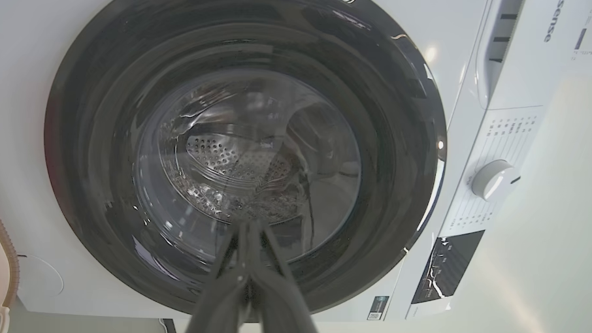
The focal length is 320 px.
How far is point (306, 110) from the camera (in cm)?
40.0
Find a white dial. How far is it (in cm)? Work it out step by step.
Location: (496, 178)
Opposite edges: (481, 198), (508, 163)
Size in pixels = √((508 - 481)² + (198 - 163)²) = 44 px
Physical size ≈ 5.7 cm
Depth = focal length · physical size / size in pixels = 320 · 5.7 / 44 = 41.5 cm
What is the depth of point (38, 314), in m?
0.72
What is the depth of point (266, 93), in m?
0.40
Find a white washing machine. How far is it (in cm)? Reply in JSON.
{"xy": [170, 95], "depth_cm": 39.8}
